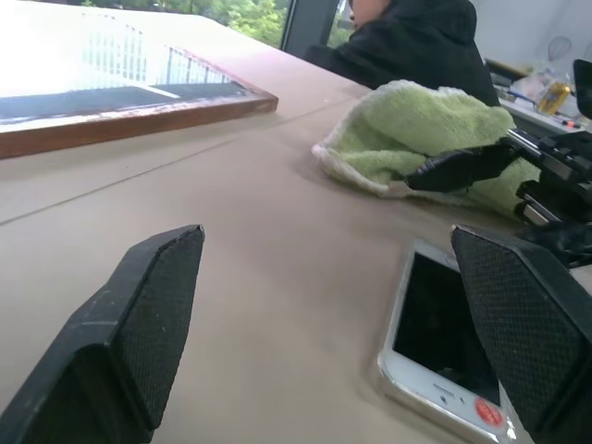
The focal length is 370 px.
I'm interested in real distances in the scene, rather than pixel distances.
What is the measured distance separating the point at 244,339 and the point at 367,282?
0.079 meters

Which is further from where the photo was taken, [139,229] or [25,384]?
[139,229]

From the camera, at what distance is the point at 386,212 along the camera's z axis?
258 millimetres

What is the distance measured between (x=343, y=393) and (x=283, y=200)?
12.8cm

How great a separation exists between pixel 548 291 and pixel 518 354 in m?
0.015

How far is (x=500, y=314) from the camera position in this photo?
0.076 m

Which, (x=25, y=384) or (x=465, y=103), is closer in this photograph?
(x=25, y=384)

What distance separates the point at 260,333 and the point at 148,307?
0.289ft

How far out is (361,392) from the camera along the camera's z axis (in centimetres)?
14.1

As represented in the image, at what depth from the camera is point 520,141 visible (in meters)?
0.214

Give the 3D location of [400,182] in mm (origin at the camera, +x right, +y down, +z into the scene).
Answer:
(78, -31, 275)

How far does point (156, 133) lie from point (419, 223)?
0.635 feet

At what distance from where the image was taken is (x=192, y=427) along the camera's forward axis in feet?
0.352

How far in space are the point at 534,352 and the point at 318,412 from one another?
84 mm

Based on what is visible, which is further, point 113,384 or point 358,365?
point 358,365

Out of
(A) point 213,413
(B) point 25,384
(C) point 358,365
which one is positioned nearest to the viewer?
(B) point 25,384

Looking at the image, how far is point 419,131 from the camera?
0.285m

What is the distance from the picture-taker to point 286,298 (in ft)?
0.549

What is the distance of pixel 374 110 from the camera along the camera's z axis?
0.988ft

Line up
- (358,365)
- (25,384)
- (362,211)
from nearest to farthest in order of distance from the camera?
(25,384), (358,365), (362,211)

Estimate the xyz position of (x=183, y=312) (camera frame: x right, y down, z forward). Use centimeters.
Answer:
(-2.6, 2.0, 8.3)

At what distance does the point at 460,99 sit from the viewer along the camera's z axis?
29.8 centimetres

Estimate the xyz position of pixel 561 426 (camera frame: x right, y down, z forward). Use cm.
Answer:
(4.5, 3.5, 6.1)
